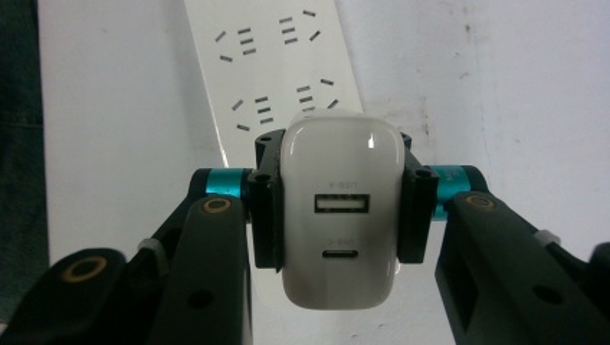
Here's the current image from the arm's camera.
Would you mind estimating how wide the white plug adapter at (x=341, y=167) is? 3.2 cm
How long is it, the white plug adapter at (x=341, y=167)? 6.0 cm
Please compute the straight-line distance between the power strip at (x=269, y=43) and the white plug adapter at (x=341, y=167). 12.3 cm
